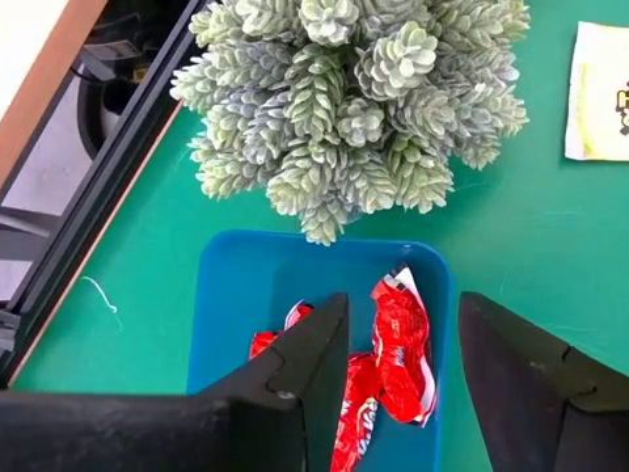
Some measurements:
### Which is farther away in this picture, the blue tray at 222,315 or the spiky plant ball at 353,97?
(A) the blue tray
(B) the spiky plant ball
A

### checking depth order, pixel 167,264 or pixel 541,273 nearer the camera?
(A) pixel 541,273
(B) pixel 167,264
A

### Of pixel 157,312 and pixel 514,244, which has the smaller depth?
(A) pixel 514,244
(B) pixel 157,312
A

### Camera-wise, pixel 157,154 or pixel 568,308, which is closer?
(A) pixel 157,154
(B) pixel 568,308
B

